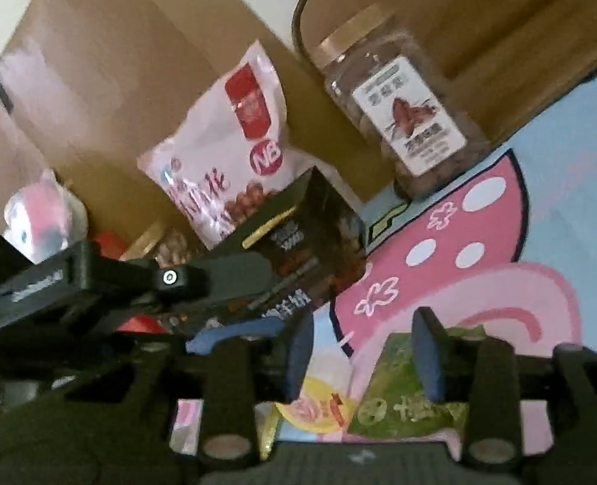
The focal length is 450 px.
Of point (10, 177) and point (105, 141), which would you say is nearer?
point (105, 141)

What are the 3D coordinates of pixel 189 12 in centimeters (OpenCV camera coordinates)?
(-14.4, -28.0, 49.7)

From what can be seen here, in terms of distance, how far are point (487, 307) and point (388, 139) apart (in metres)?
0.190

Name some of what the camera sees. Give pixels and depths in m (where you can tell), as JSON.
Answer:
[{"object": "green packet", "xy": [407, 392]}, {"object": "cardboard sheet", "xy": [118, 24], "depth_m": 0.515}, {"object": "yellow-orange packet", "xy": [310, 409], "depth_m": 0.248}]

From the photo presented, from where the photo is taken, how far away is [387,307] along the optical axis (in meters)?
0.311

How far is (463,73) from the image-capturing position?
45.8 cm

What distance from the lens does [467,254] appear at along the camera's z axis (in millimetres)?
284

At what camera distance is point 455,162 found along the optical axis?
0.367 m

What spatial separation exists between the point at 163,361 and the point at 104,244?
23.44 inches

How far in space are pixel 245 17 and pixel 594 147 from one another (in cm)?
41.5

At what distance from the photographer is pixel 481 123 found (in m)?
0.416

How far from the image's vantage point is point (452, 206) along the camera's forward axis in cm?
35.1

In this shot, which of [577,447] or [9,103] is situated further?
[9,103]

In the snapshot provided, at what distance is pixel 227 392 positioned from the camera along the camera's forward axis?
0.079 m

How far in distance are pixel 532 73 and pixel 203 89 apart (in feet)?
1.300

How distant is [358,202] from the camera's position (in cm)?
50.5

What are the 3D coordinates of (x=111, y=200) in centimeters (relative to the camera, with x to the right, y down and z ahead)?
(-29.1, -6.0, 65.4)

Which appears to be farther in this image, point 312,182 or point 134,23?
point 134,23
